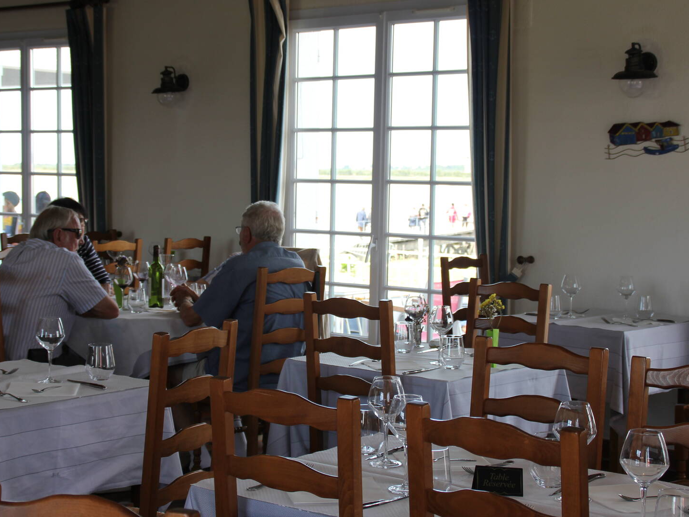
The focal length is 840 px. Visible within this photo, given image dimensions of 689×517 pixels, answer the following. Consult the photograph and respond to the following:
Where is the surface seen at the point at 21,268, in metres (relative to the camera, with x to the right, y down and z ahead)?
(-1.57, 0.05, 4.06)

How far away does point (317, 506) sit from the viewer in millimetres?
1863

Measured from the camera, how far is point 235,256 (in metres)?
4.40

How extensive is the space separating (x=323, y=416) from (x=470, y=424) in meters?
0.31

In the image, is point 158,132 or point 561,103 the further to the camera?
point 158,132

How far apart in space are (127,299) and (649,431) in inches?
141

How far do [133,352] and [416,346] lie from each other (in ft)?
5.13

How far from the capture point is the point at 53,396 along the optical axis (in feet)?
8.56

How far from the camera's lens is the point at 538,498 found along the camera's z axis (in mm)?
1944

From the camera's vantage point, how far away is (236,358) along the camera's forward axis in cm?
419

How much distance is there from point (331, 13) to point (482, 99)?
143cm

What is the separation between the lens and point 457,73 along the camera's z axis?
566 centimetres

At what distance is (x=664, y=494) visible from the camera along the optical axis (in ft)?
5.30

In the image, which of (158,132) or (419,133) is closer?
(419,133)

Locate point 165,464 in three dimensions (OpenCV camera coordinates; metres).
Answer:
(-0.58, 0.67, 2.73)

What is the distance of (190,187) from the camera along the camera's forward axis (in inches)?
267

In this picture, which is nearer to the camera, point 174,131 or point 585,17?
point 585,17

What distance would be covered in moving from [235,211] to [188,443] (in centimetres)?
413

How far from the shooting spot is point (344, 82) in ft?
20.1

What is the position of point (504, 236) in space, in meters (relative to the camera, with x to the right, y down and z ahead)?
(1.02, -0.14, 5.36)

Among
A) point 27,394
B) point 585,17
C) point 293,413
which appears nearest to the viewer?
point 293,413

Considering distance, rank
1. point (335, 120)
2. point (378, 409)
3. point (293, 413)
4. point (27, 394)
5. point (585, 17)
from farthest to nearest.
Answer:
point (335, 120) > point (585, 17) > point (27, 394) > point (378, 409) > point (293, 413)

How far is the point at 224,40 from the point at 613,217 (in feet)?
10.8
